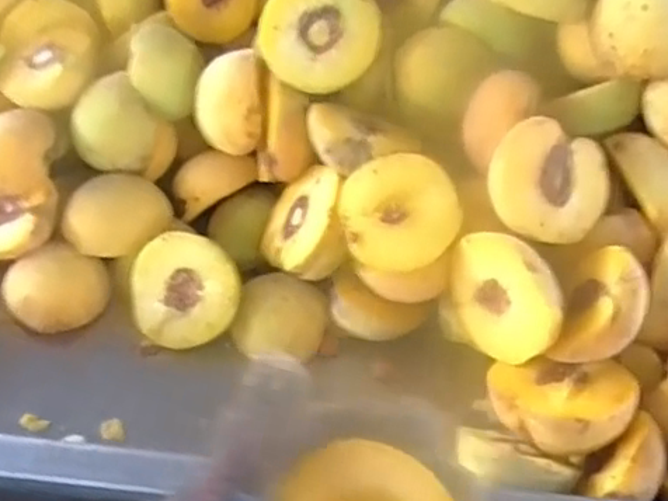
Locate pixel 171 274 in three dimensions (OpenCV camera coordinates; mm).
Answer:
(-100, 15, 507)

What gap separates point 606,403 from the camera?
41.5 centimetres

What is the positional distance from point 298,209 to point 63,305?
0.157m

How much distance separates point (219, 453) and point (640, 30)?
1.089 feet

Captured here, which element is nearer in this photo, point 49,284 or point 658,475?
point 658,475

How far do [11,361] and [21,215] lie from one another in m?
0.091

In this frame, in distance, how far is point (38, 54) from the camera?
55.3 centimetres

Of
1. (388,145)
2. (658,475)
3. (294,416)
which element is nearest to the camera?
(294,416)

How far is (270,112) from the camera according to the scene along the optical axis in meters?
0.514

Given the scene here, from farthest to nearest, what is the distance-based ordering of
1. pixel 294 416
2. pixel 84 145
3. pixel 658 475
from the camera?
pixel 84 145 → pixel 658 475 → pixel 294 416

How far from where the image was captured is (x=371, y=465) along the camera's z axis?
30.0 centimetres

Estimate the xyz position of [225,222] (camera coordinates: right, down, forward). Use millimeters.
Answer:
(-72, -19, 547)

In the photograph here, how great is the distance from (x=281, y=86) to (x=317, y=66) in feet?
0.084

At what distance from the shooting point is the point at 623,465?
40.8 centimetres

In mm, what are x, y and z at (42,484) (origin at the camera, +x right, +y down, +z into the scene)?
(-144, 116, 407)

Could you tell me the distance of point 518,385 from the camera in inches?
17.18

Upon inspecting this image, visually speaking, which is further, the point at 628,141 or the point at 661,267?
the point at 628,141

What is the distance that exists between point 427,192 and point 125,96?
0.684 feet

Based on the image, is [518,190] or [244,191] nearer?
[518,190]

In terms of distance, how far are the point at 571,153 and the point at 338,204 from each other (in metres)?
0.134

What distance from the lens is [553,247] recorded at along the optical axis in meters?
0.451

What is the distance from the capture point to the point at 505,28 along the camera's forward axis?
0.515m

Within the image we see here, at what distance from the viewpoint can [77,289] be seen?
1.695 ft
